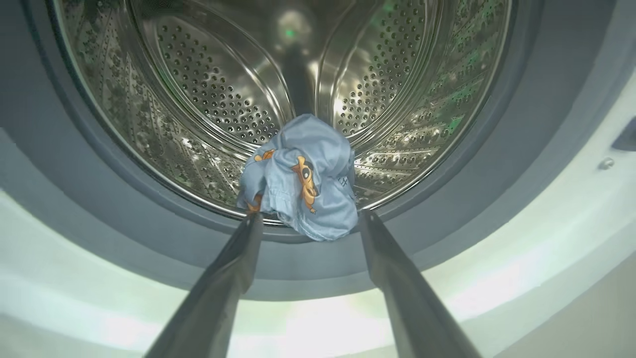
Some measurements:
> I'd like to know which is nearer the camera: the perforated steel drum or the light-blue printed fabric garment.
light-blue printed fabric garment
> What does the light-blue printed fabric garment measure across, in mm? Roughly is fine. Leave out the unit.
94
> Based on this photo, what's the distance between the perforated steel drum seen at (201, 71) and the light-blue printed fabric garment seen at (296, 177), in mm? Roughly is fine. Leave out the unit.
363
